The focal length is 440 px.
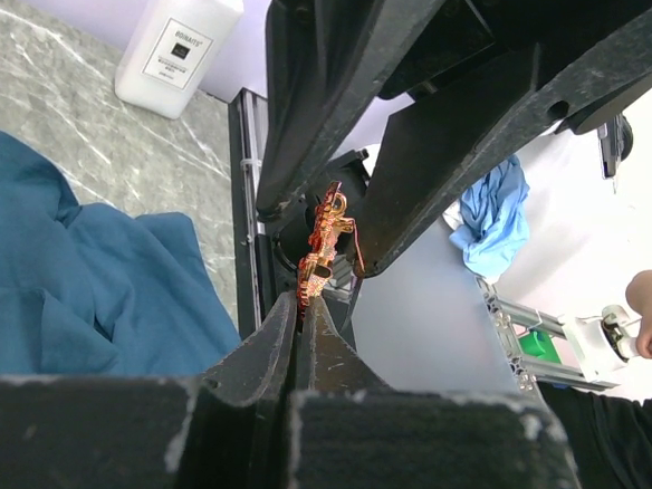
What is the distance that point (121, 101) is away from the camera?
489mm

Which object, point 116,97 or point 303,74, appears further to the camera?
point 116,97

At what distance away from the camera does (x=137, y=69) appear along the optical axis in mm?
461

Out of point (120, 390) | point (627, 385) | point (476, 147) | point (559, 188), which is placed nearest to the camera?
point (120, 390)

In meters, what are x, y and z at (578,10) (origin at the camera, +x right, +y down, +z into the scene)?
(0.072, -0.067, 0.126)

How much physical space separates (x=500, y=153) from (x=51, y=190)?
35.0 centimetres

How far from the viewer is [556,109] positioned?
13.3cm

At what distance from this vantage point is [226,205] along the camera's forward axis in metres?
0.509

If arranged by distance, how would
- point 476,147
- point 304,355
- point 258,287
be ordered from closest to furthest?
point 304,355 → point 476,147 → point 258,287

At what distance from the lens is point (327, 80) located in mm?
120

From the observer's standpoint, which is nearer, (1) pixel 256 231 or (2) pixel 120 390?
(2) pixel 120 390

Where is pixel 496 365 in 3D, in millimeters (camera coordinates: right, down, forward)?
(282, 201, 720)

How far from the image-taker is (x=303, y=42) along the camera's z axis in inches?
5.62

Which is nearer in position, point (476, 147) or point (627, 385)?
point (476, 147)

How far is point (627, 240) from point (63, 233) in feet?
5.256

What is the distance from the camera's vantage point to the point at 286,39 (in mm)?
142

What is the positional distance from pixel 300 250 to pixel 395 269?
0.769 ft

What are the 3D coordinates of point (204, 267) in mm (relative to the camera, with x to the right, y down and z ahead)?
(-119, 23, 428)

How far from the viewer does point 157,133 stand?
50.0cm

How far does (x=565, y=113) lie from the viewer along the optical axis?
0.440 feet

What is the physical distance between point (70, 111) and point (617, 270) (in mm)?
1681

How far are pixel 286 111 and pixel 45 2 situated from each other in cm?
54.0

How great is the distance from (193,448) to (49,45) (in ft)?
1.849
